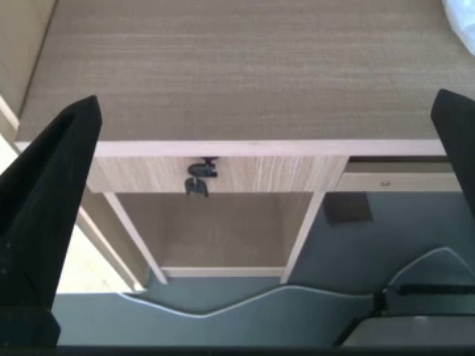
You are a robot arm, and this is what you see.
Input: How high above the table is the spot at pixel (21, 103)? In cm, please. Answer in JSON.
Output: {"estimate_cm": 0.0}
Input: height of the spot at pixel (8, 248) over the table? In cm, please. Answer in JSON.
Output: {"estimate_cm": 25.2}
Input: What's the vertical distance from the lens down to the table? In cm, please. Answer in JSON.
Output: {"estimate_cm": 33.1}
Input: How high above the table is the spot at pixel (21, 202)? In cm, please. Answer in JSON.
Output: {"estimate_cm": 24.6}
